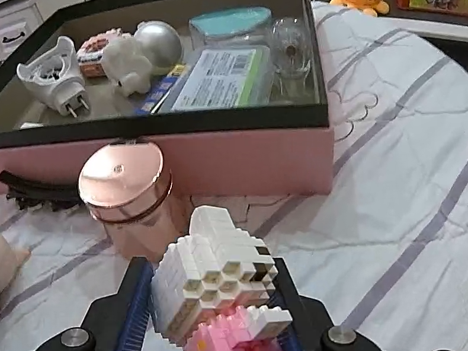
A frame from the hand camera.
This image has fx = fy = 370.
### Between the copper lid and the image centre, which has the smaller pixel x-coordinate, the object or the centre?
the object

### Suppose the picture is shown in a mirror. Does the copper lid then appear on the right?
yes

